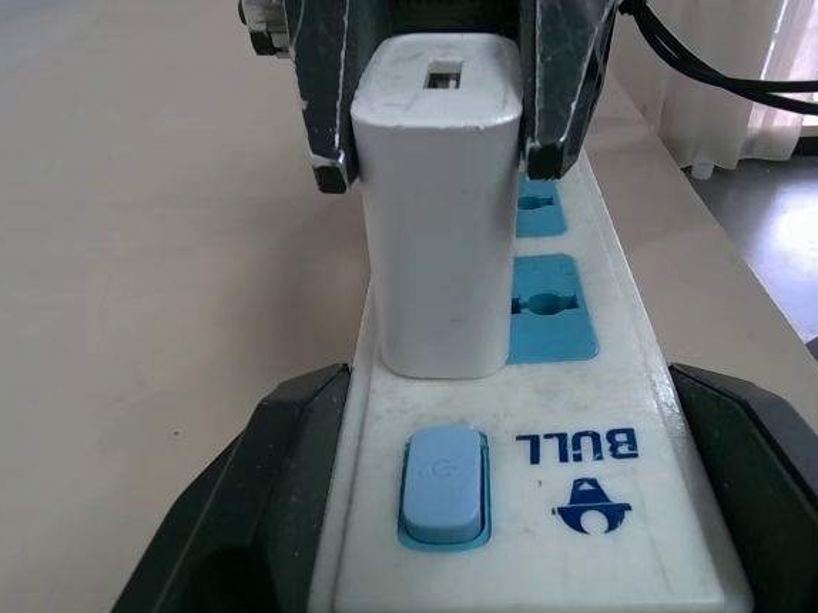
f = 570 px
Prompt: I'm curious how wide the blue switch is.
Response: 1.1cm.

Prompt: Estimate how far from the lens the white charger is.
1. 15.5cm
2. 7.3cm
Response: 2

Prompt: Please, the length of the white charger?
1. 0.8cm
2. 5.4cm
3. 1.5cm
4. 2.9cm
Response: 2

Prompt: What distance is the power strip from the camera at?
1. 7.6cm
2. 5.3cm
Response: 1

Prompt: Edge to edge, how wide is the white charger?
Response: 2.0cm.

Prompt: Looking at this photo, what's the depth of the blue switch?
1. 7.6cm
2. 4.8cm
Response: 1

